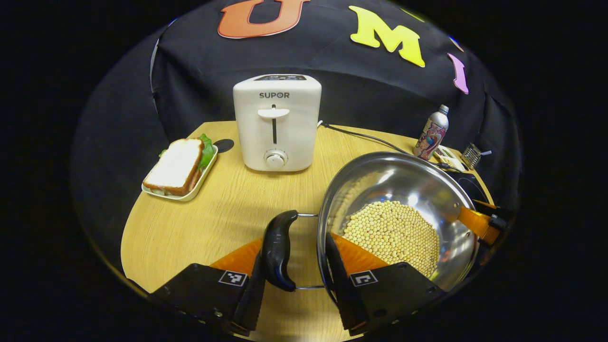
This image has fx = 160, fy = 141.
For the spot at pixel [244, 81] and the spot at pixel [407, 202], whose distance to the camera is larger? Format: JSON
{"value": "spot at pixel [407, 202]"}

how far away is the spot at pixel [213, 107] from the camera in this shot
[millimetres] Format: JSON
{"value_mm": 399}

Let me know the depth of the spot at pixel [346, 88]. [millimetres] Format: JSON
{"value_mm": 412}

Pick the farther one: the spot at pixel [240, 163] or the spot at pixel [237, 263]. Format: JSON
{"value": "spot at pixel [240, 163]"}

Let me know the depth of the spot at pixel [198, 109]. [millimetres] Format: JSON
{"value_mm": 384}

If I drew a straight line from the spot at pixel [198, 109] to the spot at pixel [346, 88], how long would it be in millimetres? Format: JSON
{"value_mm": 505}

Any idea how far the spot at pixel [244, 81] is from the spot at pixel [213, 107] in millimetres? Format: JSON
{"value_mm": 360}

